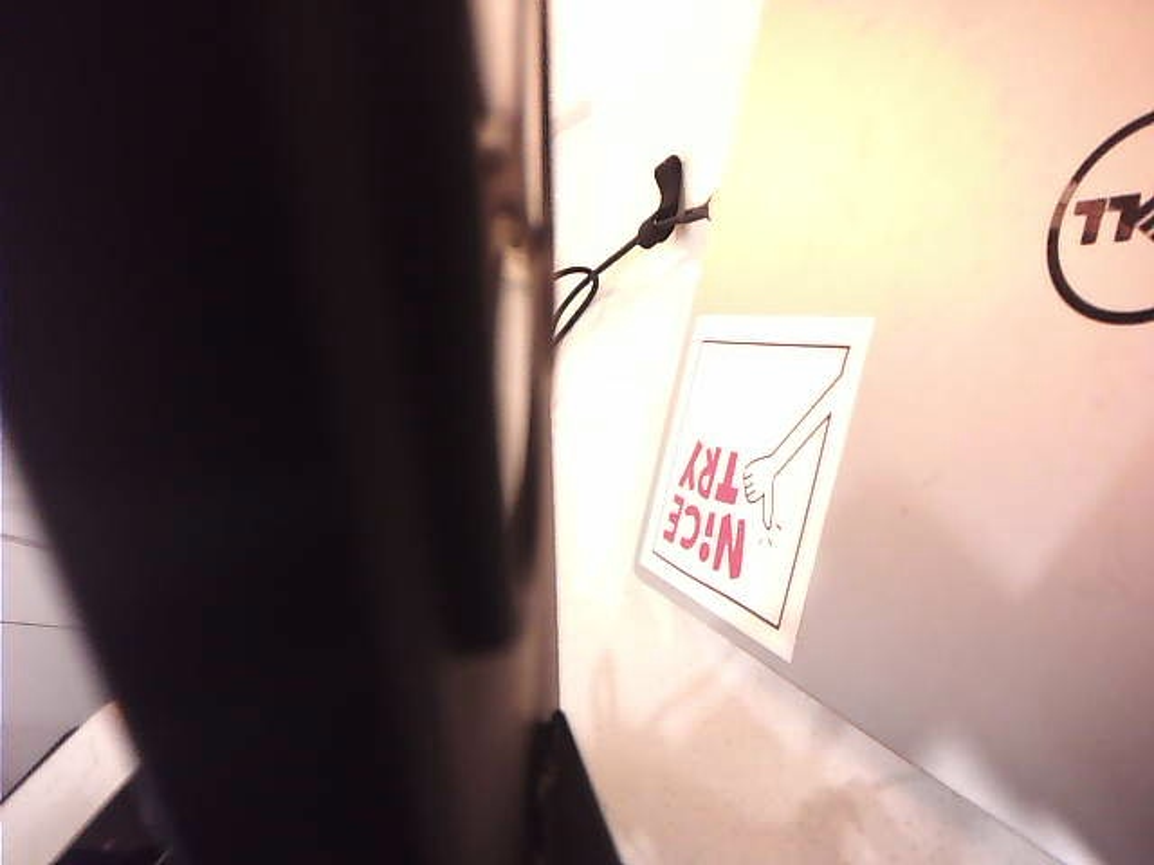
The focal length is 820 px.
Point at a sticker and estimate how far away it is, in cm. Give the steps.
Pixel: (754, 437)
Edges: (712, 613), (784, 317)
Size in pixels = sqrt((784 - 712)**2 + (613 - 317)**2) = 305 px
Actual size ~ 9.1 cm
Depth = focal length * actual size / size in pixels = 820 * 9.1 / 305 = 24.5 cm
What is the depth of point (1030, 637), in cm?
15.2
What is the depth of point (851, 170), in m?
0.227
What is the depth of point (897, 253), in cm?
20.4
